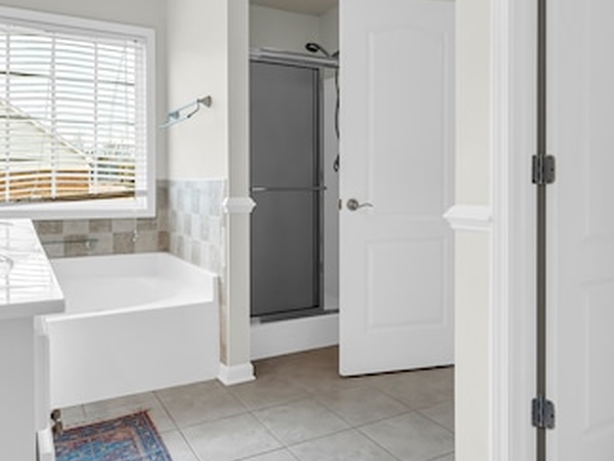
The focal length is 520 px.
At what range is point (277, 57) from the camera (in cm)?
333

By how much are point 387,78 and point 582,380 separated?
166 cm

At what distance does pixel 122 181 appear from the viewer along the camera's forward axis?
3.53 metres

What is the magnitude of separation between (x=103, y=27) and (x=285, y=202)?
1695mm

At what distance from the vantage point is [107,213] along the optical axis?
3.43m

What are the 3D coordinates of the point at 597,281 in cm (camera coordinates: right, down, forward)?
(89, 15, 168)

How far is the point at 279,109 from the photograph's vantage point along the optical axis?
11.2 ft

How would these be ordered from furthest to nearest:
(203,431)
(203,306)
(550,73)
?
(203,306) > (203,431) > (550,73)

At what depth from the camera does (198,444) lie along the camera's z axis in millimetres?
2075

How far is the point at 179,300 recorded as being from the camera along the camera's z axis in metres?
2.84

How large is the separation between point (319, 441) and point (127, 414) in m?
0.88

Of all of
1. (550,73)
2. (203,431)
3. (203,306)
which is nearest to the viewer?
(550,73)

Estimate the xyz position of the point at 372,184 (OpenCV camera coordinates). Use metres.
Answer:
(0.33, -0.25, 2.73)

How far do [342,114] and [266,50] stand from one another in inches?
34.9

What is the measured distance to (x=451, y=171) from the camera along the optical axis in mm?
2859

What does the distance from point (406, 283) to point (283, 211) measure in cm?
105

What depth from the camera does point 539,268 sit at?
5.44 feet

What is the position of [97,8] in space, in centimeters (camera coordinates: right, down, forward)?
(-141, -149, 328)

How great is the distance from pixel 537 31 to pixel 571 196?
0.50m

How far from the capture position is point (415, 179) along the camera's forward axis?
282cm

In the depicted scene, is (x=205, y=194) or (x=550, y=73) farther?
(x=205, y=194)

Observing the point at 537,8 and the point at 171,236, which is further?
the point at 171,236
